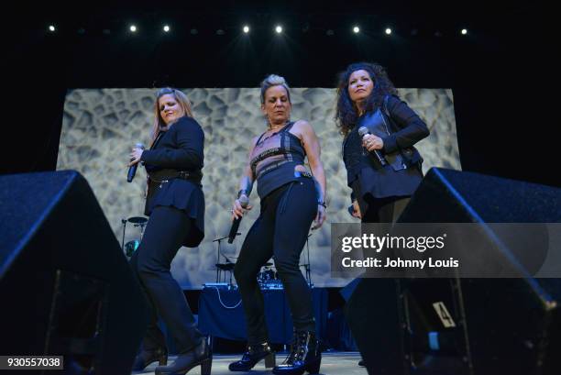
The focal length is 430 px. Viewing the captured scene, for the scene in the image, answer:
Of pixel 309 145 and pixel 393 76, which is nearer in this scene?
pixel 309 145

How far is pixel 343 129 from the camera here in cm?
221

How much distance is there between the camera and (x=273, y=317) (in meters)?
4.45

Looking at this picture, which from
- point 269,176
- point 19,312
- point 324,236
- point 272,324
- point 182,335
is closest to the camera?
point 19,312

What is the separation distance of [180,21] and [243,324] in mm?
3971

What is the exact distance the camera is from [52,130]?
6426 millimetres

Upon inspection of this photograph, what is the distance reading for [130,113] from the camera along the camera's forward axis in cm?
663

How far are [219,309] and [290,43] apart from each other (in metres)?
3.79

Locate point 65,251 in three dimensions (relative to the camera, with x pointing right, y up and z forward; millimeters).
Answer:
(-383, -114, 773)

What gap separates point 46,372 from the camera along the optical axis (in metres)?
0.71

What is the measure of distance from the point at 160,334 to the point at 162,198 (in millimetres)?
694

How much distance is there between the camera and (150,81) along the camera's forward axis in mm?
6449

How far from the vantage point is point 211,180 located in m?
6.41

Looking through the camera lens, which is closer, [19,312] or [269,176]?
[19,312]

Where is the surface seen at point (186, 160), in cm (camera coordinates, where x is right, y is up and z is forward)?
(-38, 11, 174)

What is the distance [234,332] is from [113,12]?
4295 mm

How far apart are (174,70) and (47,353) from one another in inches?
238

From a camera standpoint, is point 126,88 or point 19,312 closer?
point 19,312

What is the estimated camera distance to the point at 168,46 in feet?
20.1

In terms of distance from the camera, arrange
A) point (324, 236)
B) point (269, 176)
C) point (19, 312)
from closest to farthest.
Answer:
point (19, 312), point (269, 176), point (324, 236)

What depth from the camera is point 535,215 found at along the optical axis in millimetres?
854

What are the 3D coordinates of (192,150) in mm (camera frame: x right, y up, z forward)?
(-359, 149, 1759)

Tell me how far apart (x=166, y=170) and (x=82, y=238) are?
3.19 ft
